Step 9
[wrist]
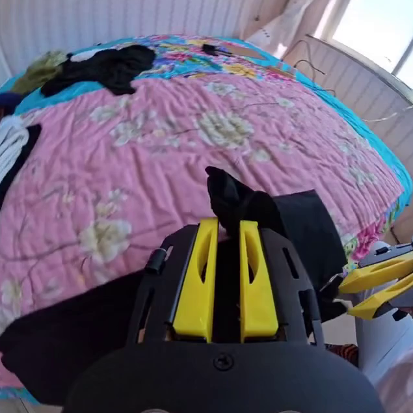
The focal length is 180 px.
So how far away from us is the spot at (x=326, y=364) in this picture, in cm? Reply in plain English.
Close to 4 cm.
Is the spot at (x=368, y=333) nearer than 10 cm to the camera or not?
No.
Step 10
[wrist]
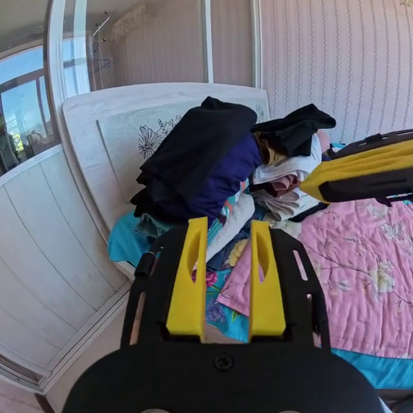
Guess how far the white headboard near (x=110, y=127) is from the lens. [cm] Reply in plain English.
About 71 cm.
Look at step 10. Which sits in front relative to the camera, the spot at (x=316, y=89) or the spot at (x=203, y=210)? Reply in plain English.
The closer one is the spot at (x=203, y=210).
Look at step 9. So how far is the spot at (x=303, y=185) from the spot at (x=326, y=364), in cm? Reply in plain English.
50 cm
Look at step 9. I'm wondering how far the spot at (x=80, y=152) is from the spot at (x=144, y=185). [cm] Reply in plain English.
Around 24 cm.
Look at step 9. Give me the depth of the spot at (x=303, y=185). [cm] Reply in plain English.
46 cm.
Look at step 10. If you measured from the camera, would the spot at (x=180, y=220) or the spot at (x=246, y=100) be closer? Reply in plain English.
the spot at (x=180, y=220)
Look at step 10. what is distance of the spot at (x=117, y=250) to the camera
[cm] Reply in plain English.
The spot at (x=117, y=250) sits about 79 cm away.
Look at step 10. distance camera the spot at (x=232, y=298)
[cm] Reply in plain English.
Approximately 48 cm.
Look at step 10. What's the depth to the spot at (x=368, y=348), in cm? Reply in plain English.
Somewhere near 26 cm.
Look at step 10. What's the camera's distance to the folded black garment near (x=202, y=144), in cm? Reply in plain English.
It's roughly 47 cm from the lens.
